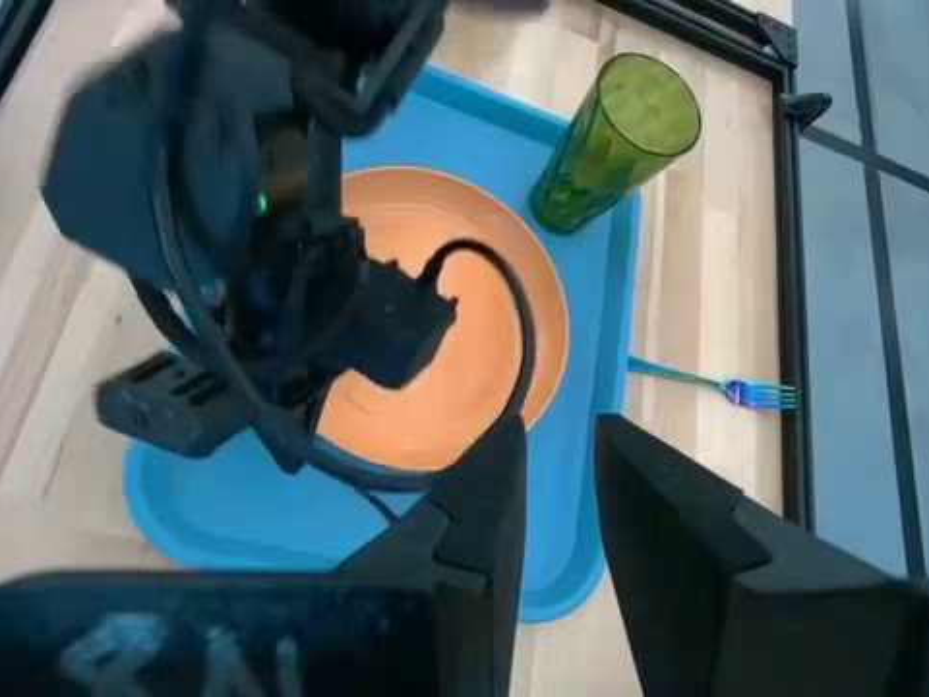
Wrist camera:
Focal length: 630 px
(1) Say someone nudges the fork at pixel [757, 395] straight toward the middle of the picture. Would it slide left or right?
Solution: Left.
(2) Sliding the camera sideways to get the fork at pixel [757, 395] out of the shot quickest, which way should it move, left or right?
Solution: Left.
